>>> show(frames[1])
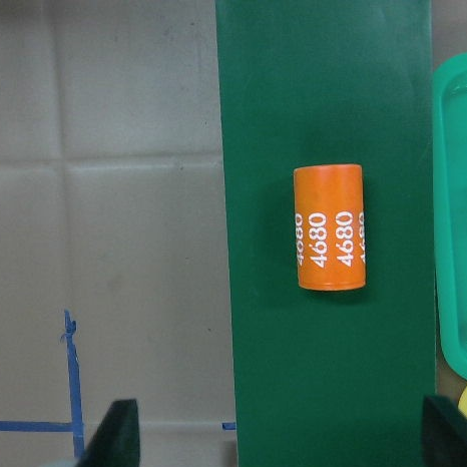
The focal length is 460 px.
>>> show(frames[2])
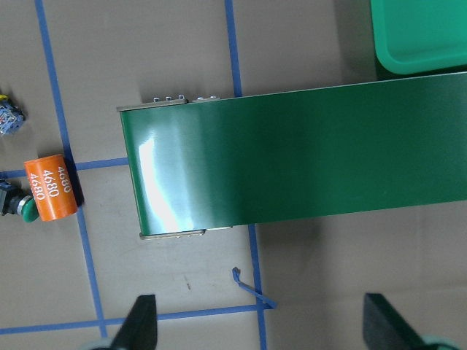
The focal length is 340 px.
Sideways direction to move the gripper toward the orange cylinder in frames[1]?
Right.
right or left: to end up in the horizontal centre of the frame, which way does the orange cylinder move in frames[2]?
Right.
